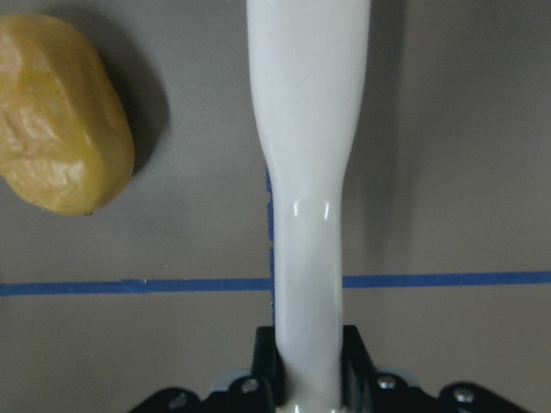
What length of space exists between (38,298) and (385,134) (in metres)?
0.248

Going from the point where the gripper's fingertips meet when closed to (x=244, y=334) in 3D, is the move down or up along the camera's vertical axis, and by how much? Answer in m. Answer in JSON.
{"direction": "down", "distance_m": 0.032}

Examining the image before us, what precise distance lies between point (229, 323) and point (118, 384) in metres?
0.108

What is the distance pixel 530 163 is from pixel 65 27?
248mm

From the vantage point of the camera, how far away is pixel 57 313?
0.899 ft

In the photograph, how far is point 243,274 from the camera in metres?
0.258

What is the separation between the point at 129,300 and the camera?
0.268 meters

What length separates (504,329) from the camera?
0.912 feet

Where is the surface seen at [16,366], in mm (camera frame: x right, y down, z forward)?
(-198, 123, 297)

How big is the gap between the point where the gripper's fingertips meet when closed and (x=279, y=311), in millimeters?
33

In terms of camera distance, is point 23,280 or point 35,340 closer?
point 23,280

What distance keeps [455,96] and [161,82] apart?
0.501ft

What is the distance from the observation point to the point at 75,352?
0.290 m

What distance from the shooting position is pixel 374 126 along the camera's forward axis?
21.4 cm

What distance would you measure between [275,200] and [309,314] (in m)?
0.041

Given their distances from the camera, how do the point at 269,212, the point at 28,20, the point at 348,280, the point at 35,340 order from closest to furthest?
the point at 28,20 < the point at 269,212 < the point at 348,280 < the point at 35,340

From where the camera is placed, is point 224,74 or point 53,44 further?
point 224,74

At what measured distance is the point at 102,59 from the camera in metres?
0.199

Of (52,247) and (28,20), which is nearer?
(28,20)

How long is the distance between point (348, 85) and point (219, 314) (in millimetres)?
192

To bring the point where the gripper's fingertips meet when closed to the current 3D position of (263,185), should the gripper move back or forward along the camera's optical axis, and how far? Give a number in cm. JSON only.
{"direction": "forward", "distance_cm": 7.0}

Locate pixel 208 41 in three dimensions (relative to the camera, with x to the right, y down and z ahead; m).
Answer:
(-0.035, -0.080, 0.195)

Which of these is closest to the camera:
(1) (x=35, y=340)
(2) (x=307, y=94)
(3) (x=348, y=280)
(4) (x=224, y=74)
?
(2) (x=307, y=94)

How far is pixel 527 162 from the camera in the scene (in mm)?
223

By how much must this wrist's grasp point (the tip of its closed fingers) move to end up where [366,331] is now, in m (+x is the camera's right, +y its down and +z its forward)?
(0.049, 0.029, 0.117)

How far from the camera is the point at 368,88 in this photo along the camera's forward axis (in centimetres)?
20.6

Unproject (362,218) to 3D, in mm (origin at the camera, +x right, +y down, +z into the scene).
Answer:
(49, 9, 239)
